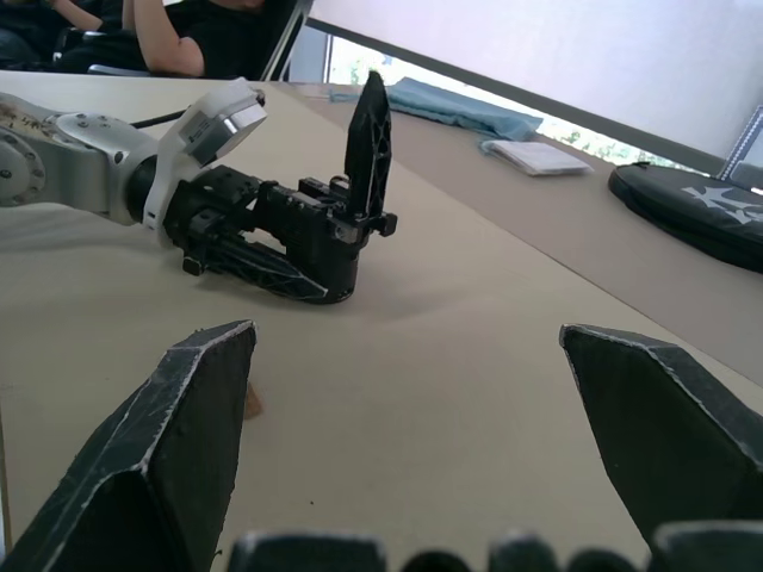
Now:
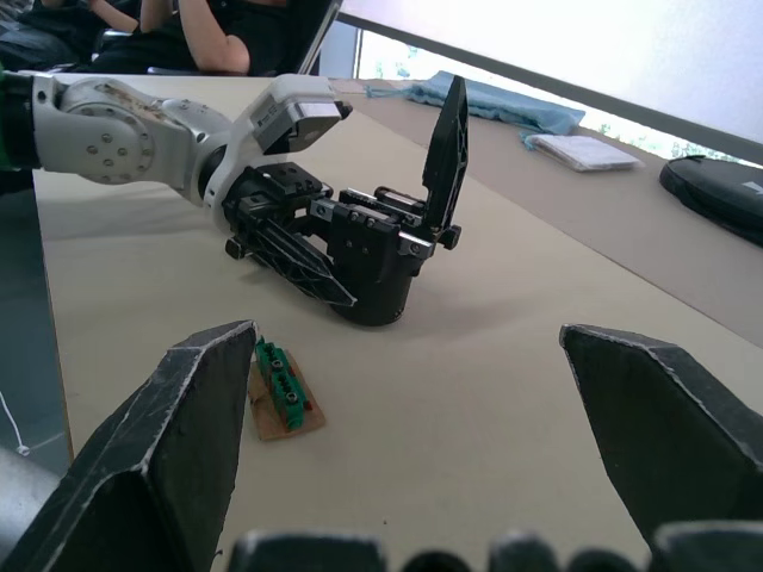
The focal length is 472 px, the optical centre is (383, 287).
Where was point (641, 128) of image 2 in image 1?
[597, 135]
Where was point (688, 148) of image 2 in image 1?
[640, 156]
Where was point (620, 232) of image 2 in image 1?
[565, 233]
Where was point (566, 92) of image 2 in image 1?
[528, 100]
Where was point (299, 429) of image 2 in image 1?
hidden
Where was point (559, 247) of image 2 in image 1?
[505, 246]
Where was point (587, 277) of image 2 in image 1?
[528, 274]
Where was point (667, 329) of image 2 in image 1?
[598, 323]
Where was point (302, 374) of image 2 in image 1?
hidden
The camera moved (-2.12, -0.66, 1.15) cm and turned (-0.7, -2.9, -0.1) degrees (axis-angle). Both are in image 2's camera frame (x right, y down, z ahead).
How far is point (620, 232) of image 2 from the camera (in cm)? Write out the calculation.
Match in image 1: (565, 233)
Lens distortion: small
With the camera's turn undone = (565, 233) rotated by (0.7, 2.9, 0.1) degrees = (593, 226)
Shift in x = 593 - 620 = -27 px
Pixels from centre = 593 - 383 = 210 px
Depth = (focal length * move right - pixels from centre * move ahead) / shift = (472 * (-2.12) - 210 * 1.15) / (-27) = (-1000.64 - 241.5) / (-27) = -1242.14 / (-27) = 46.0 cm
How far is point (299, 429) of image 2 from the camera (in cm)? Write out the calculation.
Match in image 1: hidden, so can't triangulate
Depth by eye: about 20.7 cm
